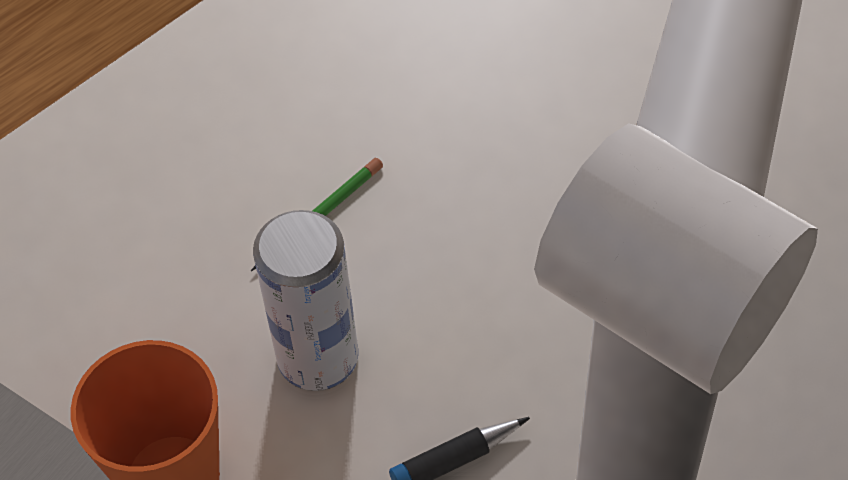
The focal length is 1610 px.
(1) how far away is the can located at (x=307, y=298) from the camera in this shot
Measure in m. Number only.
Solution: 0.932
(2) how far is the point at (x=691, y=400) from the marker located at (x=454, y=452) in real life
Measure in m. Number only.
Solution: 0.411
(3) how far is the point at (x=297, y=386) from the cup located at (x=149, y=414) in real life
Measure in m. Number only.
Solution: 0.097
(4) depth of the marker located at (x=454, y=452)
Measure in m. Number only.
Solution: 0.984
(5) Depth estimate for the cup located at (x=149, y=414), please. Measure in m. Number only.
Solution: 0.986
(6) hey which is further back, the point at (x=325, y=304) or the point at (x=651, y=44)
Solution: point at (x=651, y=44)
